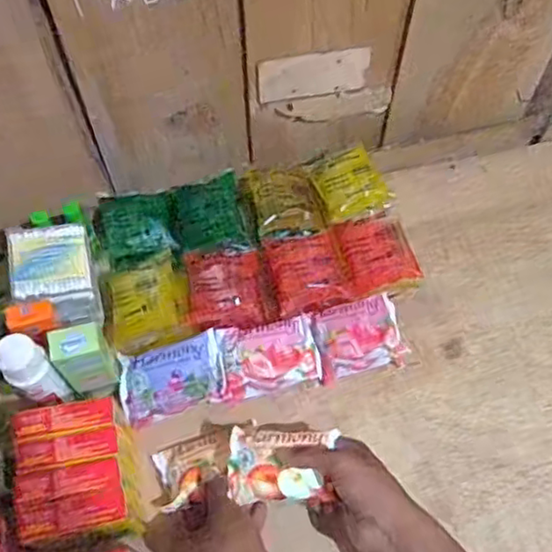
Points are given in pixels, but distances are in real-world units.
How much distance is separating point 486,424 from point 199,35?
500 mm

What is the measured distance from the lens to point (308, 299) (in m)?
0.645

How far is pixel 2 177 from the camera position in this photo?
0.751m

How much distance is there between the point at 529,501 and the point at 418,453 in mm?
114

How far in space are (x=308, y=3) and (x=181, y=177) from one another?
278 mm

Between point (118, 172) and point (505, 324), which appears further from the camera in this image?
point (118, 172)

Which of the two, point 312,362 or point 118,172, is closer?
point 312,362

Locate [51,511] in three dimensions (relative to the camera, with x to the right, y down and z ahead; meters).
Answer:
(-0.181, 0.190, 0.502)

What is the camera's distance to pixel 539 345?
0.669 metres

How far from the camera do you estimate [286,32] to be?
2.154 ft

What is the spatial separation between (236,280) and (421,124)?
1.104 feet

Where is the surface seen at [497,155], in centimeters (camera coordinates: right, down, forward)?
(28.8, -15.7, 80.3)

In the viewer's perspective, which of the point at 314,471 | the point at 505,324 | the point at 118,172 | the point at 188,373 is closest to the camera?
the point at 314,471

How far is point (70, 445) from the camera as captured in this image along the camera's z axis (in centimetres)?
52.9

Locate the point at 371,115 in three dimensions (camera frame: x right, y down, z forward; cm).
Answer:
(11.9, -20.0, 77.2)

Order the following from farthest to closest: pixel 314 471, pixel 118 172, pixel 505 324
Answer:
pixel 118 172, pixel 505 324, pixel 314 471

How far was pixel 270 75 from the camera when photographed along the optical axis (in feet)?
2.289

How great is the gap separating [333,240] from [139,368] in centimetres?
24.4

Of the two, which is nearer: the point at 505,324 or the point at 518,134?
the point at 505,324

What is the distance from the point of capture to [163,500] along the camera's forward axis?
592 millimetres

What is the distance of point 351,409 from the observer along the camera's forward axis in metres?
0.632

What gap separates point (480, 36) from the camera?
0.695 meters

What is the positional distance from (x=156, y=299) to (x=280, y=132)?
10.67 inches
